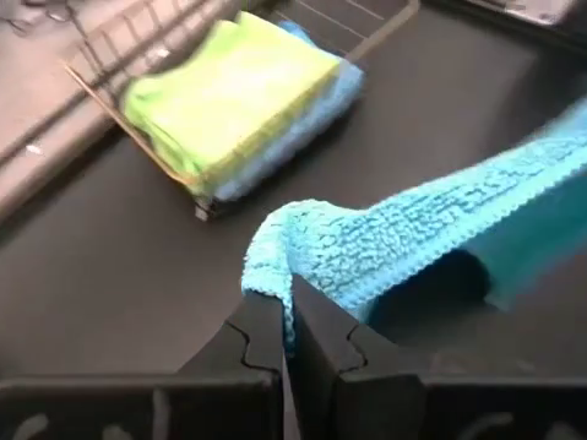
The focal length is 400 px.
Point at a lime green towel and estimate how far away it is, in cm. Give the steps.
Location: (210, 108)
Opposite edges: (153, 145), (300, 40)
Apparent span = √((300 − 153)² + (145 − 40)²) = 181 px
Physical span ≈ 19.8 cm
Distance = focal length × physical span / apparent span = 400 × 19.8 / 181 = 43.8 cm
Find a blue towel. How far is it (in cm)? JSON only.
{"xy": [332, 103], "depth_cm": 42.8}
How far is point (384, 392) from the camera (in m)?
0.05
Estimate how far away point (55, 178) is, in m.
0.47
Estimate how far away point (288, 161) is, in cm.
43.9
